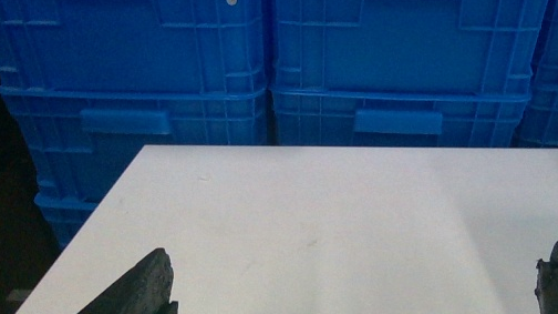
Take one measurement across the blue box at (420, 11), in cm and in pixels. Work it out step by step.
Actual size ≈ 29.6 cm
Edges: (275, 11), (544, 11)
Size in the image = 544 − 275 = 269 px
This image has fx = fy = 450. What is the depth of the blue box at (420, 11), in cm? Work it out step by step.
Distance from the camera = focal length × actual size ÷ size in the image = 450 × 29.6 ÷ 269 = 49.5 cm
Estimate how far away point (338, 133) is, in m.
0.561
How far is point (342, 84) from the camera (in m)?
0.536
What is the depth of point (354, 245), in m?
0.385
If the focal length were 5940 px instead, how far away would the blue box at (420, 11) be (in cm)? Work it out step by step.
Distance from the camera = focal length × actual size ÷ size in the image = 5940 × 29.6 ÷ 269 = 653.6 cm
